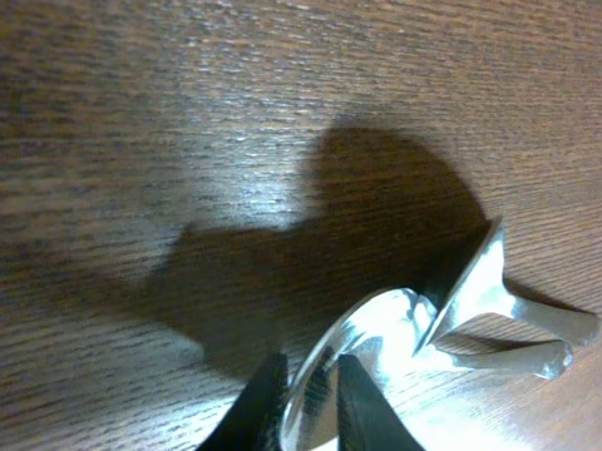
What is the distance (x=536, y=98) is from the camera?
107 mm

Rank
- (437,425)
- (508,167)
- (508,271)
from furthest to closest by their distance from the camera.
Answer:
(437,425), (508,271), (508,167)

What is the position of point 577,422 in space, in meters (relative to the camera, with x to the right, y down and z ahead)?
(0.198, 0.141, 0.285)

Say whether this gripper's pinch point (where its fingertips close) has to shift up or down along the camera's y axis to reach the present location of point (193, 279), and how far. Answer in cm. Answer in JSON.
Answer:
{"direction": "up", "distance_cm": 2.4}

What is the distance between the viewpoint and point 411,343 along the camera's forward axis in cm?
11.6

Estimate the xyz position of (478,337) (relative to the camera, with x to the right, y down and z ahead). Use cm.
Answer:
(6.5, 4.1, 14.7)

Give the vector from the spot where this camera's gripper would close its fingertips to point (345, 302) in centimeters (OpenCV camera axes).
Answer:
(1.0, -1.5, 0.6)

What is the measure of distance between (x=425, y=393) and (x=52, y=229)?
129mm

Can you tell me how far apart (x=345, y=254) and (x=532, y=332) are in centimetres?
12.2

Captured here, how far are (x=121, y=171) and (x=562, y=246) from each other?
0.513 ft

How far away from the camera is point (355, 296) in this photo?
0.335ft

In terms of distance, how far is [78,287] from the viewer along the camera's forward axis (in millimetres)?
66

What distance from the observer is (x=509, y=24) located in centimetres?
9.1

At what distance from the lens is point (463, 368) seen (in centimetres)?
14.7

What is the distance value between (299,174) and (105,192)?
3.4 centimetres

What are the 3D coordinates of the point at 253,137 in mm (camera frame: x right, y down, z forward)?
(-8, -15, 71)

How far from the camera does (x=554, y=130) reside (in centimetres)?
11.8

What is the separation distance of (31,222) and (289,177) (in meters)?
0.042

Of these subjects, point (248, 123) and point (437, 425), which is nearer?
point (248, 123)

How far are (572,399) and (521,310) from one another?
0.517 ft

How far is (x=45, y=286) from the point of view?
0.063 metres

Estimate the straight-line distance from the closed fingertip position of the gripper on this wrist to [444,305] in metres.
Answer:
0.043

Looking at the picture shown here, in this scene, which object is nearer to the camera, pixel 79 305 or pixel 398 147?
pixel 79 305

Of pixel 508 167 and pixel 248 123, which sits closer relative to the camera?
pixel 248 123

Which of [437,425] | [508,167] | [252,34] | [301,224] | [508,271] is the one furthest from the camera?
[437,425]

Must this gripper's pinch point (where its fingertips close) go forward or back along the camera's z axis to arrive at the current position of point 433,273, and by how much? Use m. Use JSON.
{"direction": "forward", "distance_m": 0.018}

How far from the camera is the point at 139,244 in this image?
0.224ft
